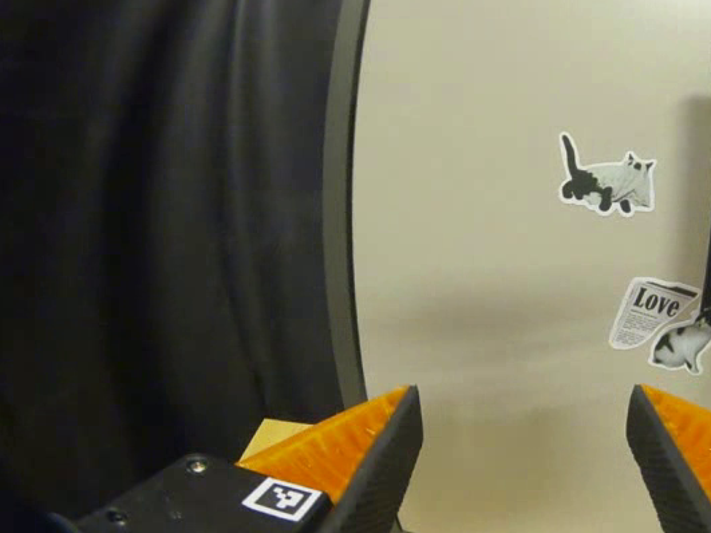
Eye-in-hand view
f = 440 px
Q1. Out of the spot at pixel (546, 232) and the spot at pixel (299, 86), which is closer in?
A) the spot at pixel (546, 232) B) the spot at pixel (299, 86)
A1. A)

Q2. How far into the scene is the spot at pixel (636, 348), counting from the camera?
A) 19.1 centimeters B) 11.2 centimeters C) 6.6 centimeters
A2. A)

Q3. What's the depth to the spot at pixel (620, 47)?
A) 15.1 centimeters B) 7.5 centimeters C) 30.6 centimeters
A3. A)

